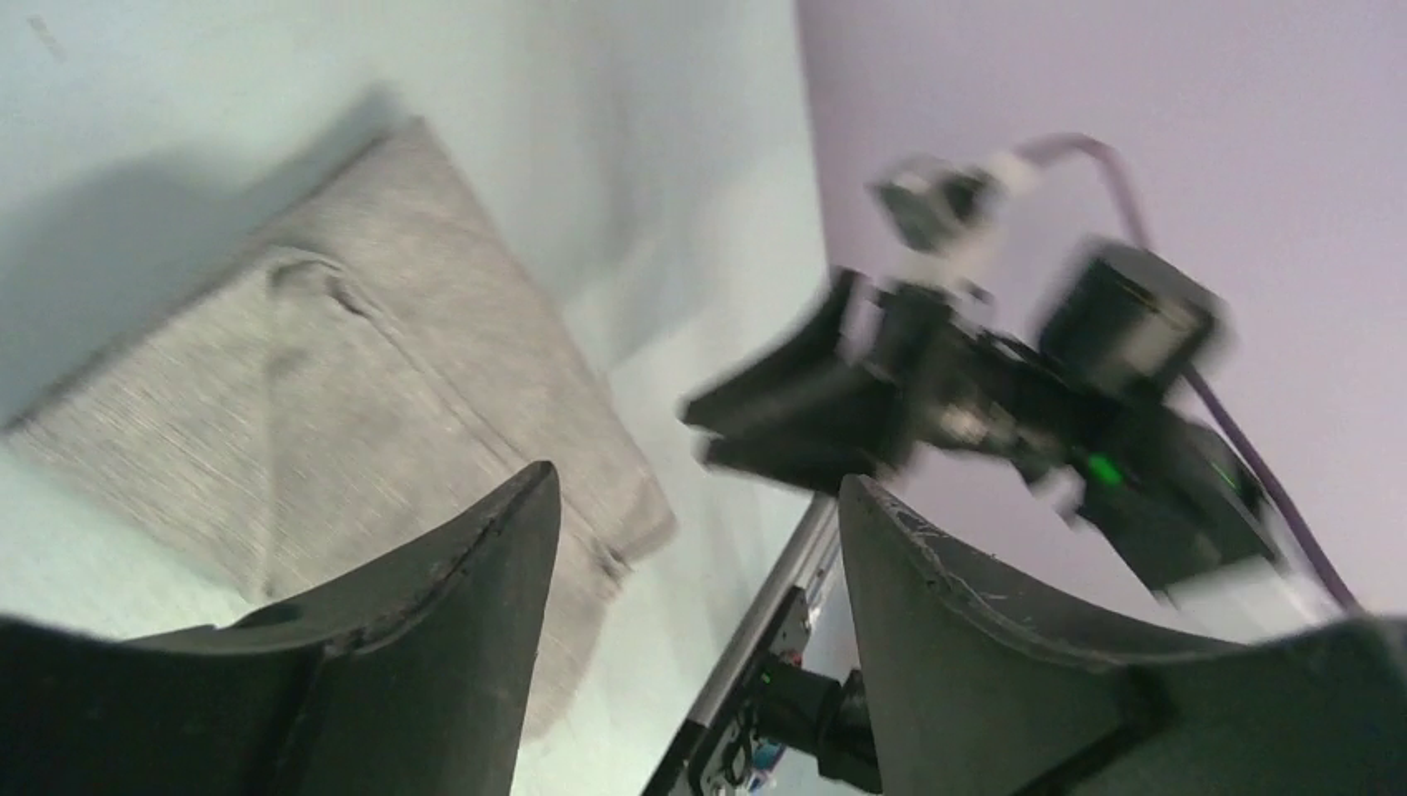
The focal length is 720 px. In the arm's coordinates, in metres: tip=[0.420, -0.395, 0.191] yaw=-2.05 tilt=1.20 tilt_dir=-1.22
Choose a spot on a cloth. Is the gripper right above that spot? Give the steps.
Cloth: pixel (324, 407)
Spot straight below the gripper: (273, 427)
Offset right in the image ≈ 0.018 m
Offset up in the image ≈ 0.004 m
Image right, in the arm's axes = (cos(yaw), sin(yaw)) = (cos(-2.05), sin(-2.05)) = (-0.461, -0.887)
Image up, in the arm's axes = (-sin(yaw), cos(yaw)) = (0.887, -0.461)
Move = offset right · image right + offset up · image up = 0.018 · (-0.461, -0.887) + 0.004 · (0.887, -0.461) = (-0.005, -0.018) m
Target = tip + move = (0.420, -0.395) + (-0.005, -0.018) = (0.415, -0.413) m
Length of the move = √((-0.005)² + (-0.018)²) = 0.019 m
Lined up (within 0.02 m)? 0.019 < 0.02, so yes
